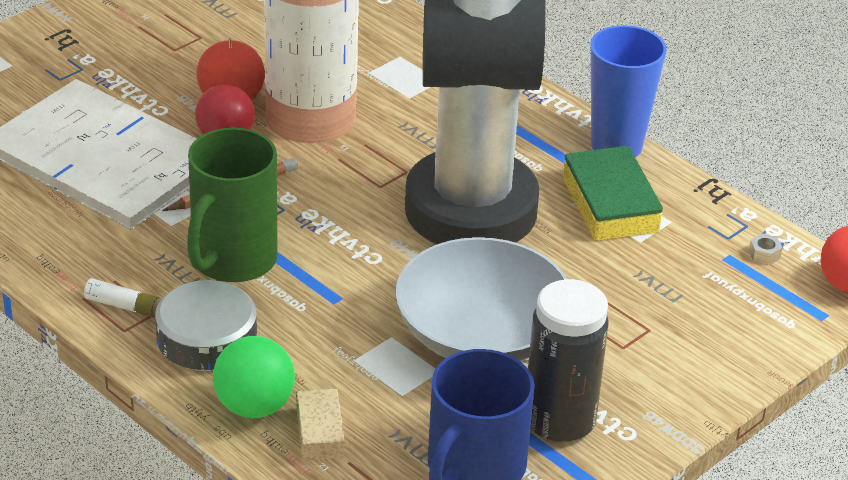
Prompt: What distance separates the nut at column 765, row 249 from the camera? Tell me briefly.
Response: Approximately 1.90 m.

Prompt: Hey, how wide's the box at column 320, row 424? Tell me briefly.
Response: Looks like 0.03 m.

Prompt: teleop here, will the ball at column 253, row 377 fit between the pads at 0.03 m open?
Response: no

